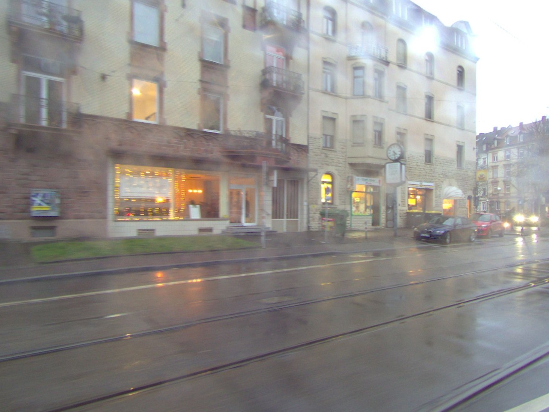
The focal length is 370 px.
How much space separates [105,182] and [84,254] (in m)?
6.35

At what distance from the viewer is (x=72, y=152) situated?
49.1 feet

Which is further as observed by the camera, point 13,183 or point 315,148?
point 315,148

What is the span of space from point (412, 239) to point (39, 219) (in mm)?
17355

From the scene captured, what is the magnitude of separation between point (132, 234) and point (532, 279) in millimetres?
14636

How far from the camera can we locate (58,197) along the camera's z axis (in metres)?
14.9

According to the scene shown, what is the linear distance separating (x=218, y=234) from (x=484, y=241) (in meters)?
17.6

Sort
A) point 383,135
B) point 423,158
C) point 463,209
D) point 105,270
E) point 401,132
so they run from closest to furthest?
point 105,270
point 383,135
point 401,132
point 423,158
point 463,209

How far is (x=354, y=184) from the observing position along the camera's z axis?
28958 millimetres

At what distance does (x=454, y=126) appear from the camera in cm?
3335

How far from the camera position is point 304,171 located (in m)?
22.7

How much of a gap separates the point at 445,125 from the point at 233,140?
2169cm

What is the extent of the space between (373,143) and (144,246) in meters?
18.1

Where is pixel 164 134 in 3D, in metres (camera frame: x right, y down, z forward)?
(-5.24, -3.29, 17.46)

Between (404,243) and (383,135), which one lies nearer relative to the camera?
(404,243)

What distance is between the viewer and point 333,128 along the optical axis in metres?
24.3

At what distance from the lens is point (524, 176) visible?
47651mm

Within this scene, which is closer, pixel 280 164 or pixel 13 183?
pixel 13 183

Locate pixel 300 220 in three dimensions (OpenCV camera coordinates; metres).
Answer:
(1.61, 0.83, 22.64)

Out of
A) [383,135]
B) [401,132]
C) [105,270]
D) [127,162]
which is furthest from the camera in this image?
[401,132]

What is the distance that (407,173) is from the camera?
29.1m

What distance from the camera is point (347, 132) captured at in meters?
24.7

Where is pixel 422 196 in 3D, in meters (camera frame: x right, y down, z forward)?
(12.02, -0.76, 30.29)
